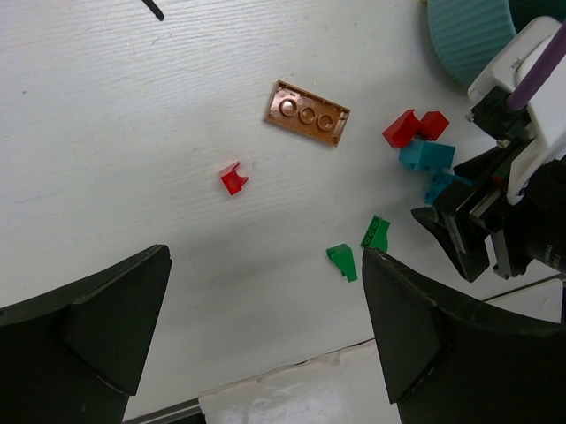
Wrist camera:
Prompt: Please estimate how far the red lego seen at (231,178) lies ahead of the gripper tips along its pointing axis. [millimetres] No need to be exact. Don't use digits.
Response: one hundred five millimetres

Prompt: gripper to the red lego seen at (231,178): go left or go right?
Response: left

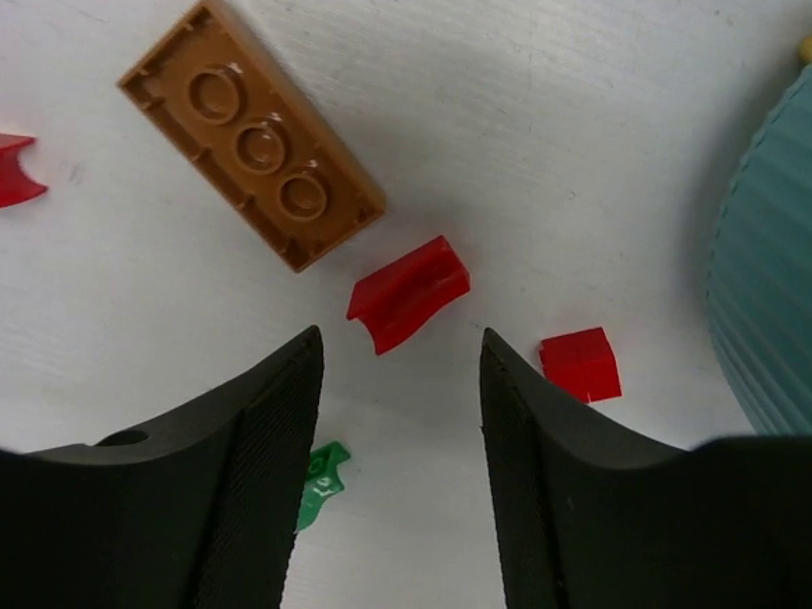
Prompt: Please estimate how far the orange lego seen at (206,84) lies ahead of the gripper tips along its pointing axis. [millimetres] No need to be exact. Don't use digits.
Response: thirty-nine millimetres

Prompt: gripper to the orange lego seen at (206,84): go left or go right?
Response: left

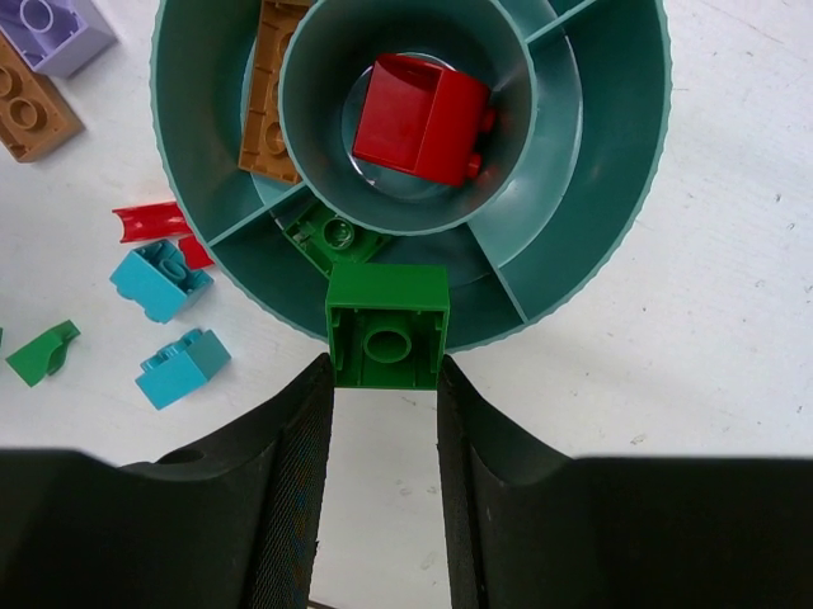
Prompt: Please estimate how far the purple brick seen at (57,34) lies ahead of the gripper tips along its pointing axis. [millimetres] No need to be exact. Don't use digits.
Response: one hundred thirty-nine millimetres

Prompt: gripper to the blue brick seen at (154,278): go left or go right?
Response: left

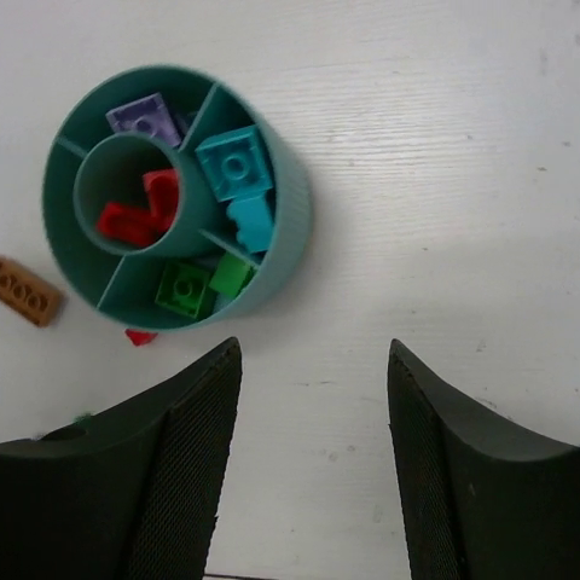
Prompt: Please estimate how far the teal bowl seen at (97,166) lies ahead of the gripper tips along its pointing axis. [millimetres] No need to be exact. Don't use digits.
Response: one hundred thirty millimetres

Prompt: gripper to the teal bowl seen at (97,166): go left or go right?
Response: left

